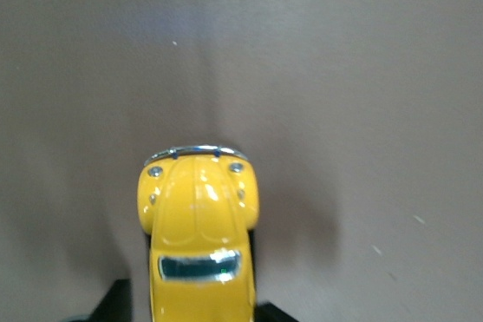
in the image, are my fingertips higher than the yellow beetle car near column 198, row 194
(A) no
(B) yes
(A) no
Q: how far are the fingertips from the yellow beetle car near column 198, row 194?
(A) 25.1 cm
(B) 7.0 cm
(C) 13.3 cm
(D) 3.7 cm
(B) 7.0 cm
